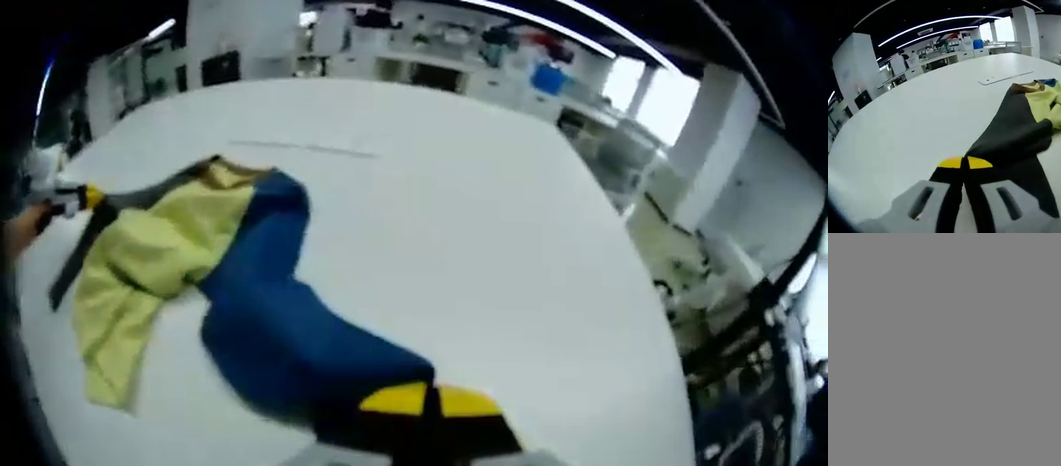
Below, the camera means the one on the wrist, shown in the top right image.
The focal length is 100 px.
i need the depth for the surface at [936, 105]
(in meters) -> ~0.311m
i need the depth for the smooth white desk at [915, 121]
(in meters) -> ~0.284m
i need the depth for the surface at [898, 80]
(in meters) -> ~2.767m
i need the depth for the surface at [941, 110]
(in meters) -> ~0.282m
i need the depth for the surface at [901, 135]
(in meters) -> ~0.256m
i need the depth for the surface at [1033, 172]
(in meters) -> ~0.085m
